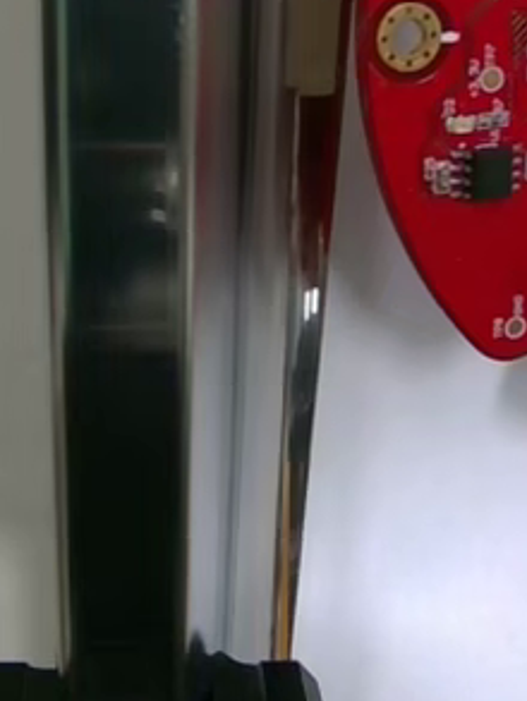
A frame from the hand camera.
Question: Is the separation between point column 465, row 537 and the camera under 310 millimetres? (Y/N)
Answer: Y.

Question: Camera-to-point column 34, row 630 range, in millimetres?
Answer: 126 millimetres.

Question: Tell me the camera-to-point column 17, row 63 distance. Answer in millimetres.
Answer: 96 millimetres.

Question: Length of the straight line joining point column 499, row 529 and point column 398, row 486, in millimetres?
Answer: 14 millimetres.

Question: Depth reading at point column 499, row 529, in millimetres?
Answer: 124 millimetres.

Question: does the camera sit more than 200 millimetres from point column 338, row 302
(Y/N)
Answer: N.

